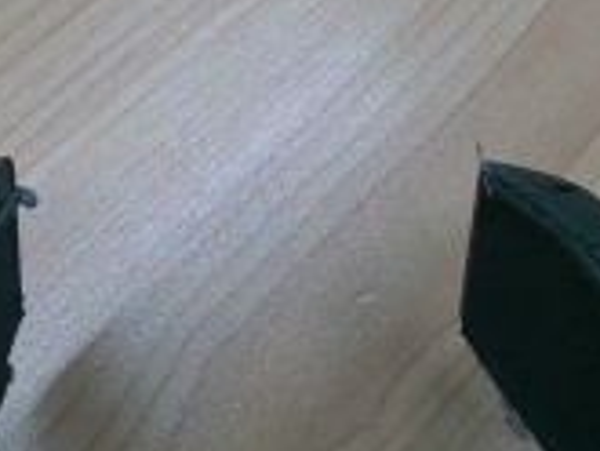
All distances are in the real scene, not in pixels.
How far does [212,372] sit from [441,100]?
61mm

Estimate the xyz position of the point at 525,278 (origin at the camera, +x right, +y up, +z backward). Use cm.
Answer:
(2.3, -0.5, -8.9)

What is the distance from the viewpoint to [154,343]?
11.5cm

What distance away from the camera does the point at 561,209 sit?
0.09 meters

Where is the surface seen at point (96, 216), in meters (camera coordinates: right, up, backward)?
(-0.033, 0.001, -0.124)

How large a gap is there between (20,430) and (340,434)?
1.75 inches

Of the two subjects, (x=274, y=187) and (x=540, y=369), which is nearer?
(x=540, y=369)

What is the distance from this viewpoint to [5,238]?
0.282ft

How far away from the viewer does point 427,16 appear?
14.7cm

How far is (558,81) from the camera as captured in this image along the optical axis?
0.14 metres

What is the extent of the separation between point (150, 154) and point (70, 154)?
0.01 metres

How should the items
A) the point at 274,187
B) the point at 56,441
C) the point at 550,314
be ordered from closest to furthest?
the point at 550,314, the point at 56,441, the point at 274,187

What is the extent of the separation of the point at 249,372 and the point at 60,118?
55 millimetres

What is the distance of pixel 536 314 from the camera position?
88 mm

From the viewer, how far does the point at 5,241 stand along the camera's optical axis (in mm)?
86

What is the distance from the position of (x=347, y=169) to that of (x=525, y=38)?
0.04 metres

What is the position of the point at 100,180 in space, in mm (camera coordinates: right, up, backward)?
(-33, 7, -127)

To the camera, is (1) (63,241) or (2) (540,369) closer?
(2) (540,369)

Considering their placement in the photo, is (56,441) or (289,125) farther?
(289,125)

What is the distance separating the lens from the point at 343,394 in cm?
11.4

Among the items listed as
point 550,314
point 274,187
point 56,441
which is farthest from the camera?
point 274,187

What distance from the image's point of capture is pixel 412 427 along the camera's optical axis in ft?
0.37

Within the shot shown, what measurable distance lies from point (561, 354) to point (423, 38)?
7.6 centimetres
